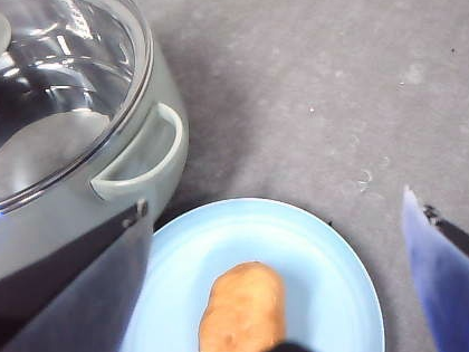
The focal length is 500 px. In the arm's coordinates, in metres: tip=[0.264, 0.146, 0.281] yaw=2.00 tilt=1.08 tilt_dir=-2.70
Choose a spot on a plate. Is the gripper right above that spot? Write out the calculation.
Plate: at (344, 281)
Spot straight below the gripper: below the picture
Error right in the picture: about 0.047 m
Error up in the picture: about 0.088 m
Picture right, in the arm's axes = (cos(yaw), sin(yaw)) = (cos(2.00), sin(2.00)) = (-0.416, 0.909)
Picture up, in the arm's axes = (-sin(yaw), cos(yaw)) = (-0.909, -0.416)
Move = error right * picture right + error up * picture up = 0.047 * (-0.416, 0.909) + 0.088 * (-0.909, -0.416) = (-0.100, 0.006) m
Goal = tip + move = (0.264, 0.146) + (-0.100, 0.006) = (0.164, 0.152) m
Distance to move = sqrt((-0.100)^2 + 0.006^2) = 0.100 m
Lined up (within 0.02 m)? 0.100 >= 0.02, so no
